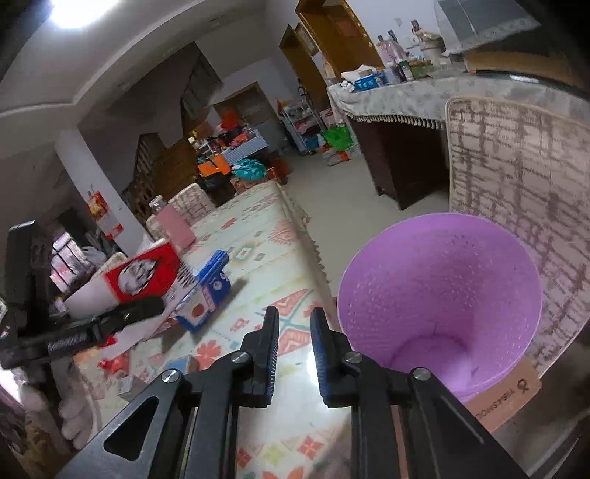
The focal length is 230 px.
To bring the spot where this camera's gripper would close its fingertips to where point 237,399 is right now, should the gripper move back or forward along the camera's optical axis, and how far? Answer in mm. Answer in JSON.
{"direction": "back", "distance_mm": 65}

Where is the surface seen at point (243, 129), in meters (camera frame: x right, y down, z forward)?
(-0.709, -1.856, 2.948)

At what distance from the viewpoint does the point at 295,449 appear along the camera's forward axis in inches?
5.34

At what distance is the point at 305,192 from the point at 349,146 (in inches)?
40.96

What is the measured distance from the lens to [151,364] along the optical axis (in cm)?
31.1

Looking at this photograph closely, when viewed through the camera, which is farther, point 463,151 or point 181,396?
point 463,151

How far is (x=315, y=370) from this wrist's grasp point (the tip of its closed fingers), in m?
0.097

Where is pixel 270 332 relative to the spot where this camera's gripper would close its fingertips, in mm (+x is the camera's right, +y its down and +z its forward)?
(-10, -2, -33)

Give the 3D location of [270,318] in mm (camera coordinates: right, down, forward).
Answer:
(-10, 32, 108)

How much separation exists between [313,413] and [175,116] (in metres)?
5.429

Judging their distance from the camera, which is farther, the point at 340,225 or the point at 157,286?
the point at 340,225

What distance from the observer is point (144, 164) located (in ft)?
12.068

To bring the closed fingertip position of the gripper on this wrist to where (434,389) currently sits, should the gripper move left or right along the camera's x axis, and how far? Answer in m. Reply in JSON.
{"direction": "right", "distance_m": 0.046}

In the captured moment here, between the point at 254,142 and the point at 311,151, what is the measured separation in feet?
4.325

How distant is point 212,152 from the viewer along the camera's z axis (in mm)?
2866

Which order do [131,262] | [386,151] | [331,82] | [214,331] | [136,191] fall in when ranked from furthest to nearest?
1. [136,191]
2. [331,82]
3. [386,151]
4. [214,331]
5. [131,262]

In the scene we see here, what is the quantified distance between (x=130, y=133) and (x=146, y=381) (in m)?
5.377

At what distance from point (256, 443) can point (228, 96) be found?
17.535 feet

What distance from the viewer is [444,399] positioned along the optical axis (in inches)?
1.89

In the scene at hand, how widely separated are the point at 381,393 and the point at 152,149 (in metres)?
5.402

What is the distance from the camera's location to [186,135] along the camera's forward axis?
3.063m

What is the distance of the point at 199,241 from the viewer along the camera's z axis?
0.652 m

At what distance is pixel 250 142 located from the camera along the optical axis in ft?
9.143

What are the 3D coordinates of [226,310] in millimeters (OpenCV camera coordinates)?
(-99, 85, 328)

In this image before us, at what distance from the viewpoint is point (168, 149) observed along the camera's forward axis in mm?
3841

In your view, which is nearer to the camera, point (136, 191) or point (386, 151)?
point (386, 151)

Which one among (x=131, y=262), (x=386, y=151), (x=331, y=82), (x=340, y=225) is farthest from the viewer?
(x=331, y=82)
